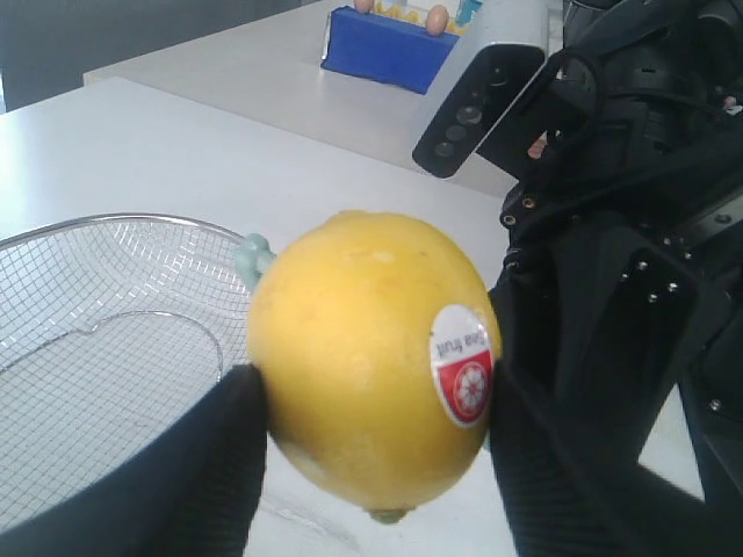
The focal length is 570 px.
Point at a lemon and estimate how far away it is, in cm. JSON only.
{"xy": [366, 360], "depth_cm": 10.0}
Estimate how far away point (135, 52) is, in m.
1.335
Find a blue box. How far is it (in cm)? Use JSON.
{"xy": [388, 48], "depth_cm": 106.1}
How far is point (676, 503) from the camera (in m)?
0.070
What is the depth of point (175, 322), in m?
0.421
